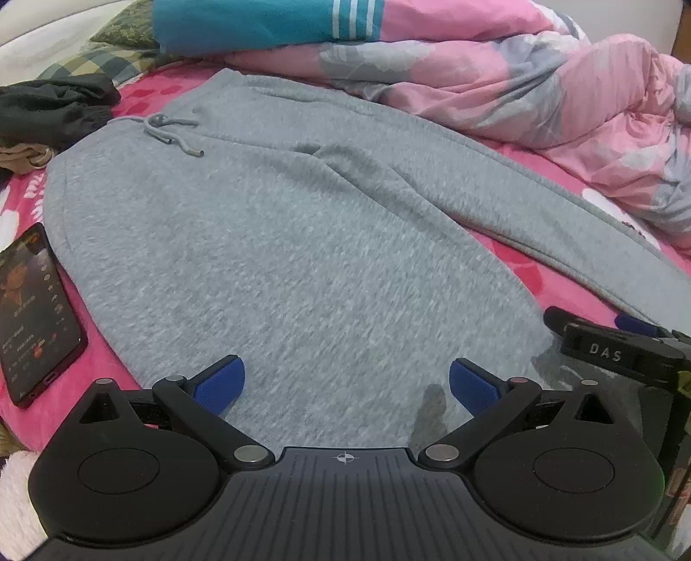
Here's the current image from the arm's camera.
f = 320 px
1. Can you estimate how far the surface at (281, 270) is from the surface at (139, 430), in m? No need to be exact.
0.15
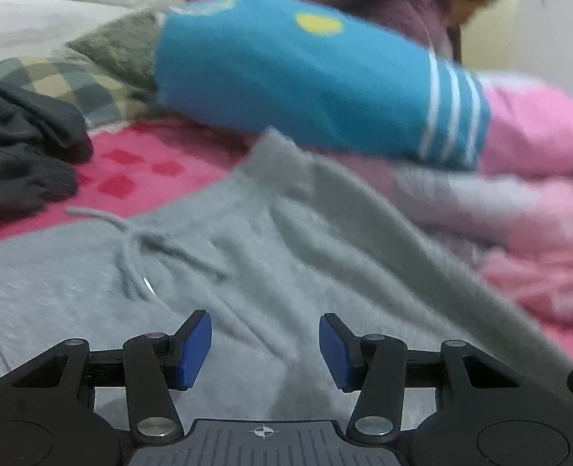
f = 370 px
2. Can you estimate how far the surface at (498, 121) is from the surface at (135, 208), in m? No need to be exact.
0.40
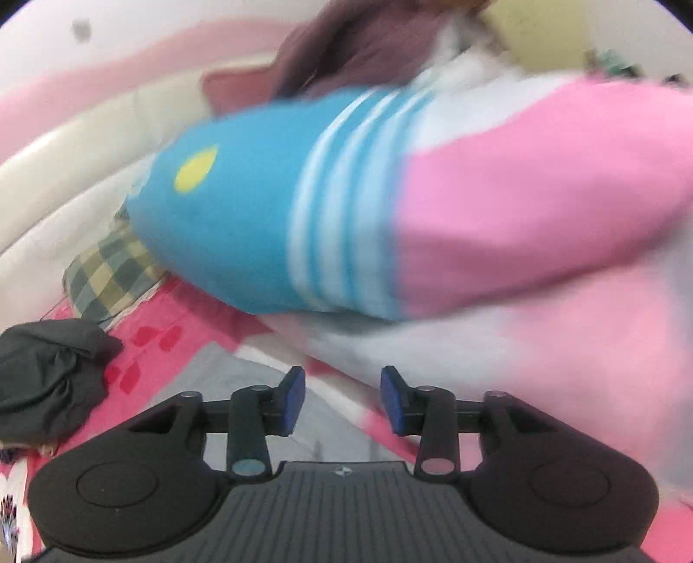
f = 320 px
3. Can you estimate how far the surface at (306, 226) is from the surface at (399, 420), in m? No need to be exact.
0.16
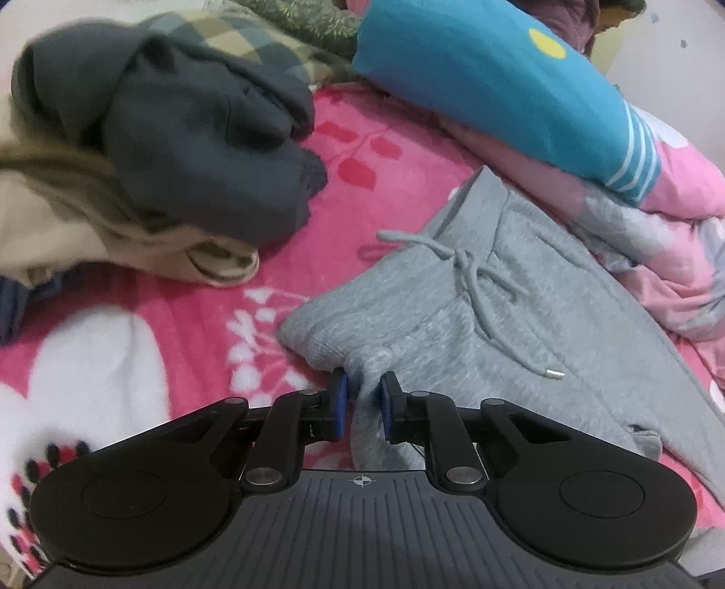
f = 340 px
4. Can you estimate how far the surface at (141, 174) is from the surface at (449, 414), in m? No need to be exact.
0.12
